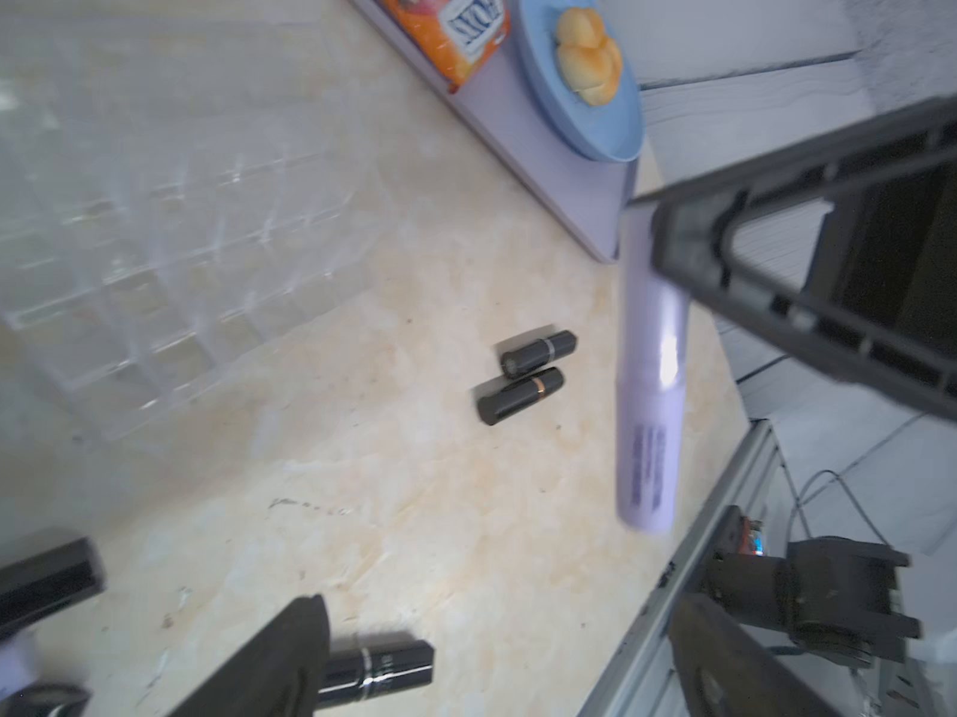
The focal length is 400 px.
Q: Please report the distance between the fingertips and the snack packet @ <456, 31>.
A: around 33.8 cm
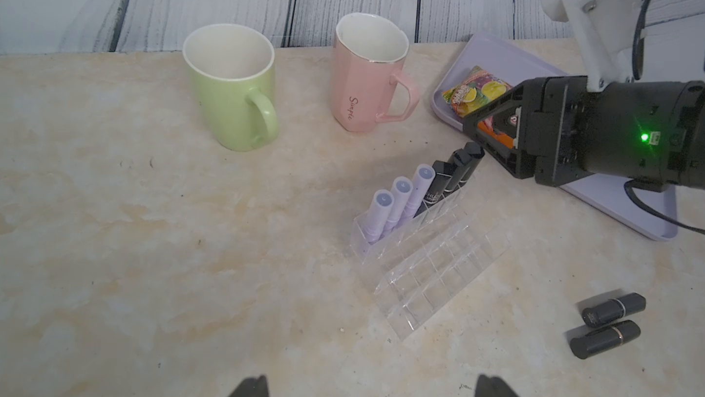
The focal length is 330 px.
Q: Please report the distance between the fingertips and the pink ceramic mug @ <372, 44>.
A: around 36.2 cm
